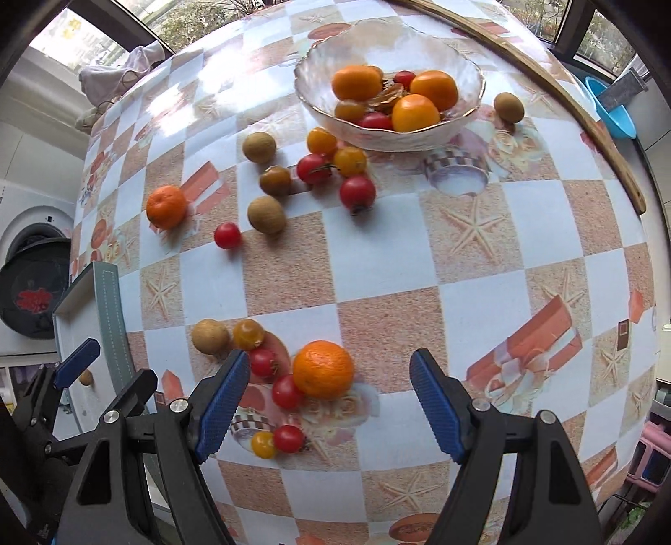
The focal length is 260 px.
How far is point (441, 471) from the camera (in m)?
0.14
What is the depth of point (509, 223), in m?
0.14
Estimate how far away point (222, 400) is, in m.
0.08
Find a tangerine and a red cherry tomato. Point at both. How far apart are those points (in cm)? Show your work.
Tangerine: pixel (322, 366), depth: about 13.3 cm
Red cherry tomato: pixel (289, 439), depth: about 14.9 cm
Gap in the image plane: about 6.4 cm
Depth gap = 14.9 - 13.3 = 1.6 cm
Distance = sqrt(gap in the image plane^2 + depth gap^2) = sqrt(6.4^2 + 1.6^2) = 6.6 cm
